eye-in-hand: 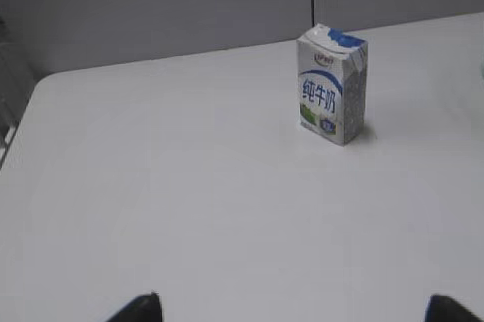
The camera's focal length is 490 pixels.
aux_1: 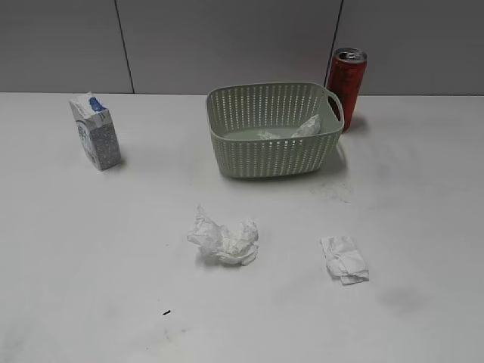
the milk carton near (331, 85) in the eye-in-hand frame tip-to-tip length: 11.2 centimeters
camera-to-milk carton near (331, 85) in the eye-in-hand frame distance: 48.0 centimeters
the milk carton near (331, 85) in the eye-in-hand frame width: 7.0 centimeters
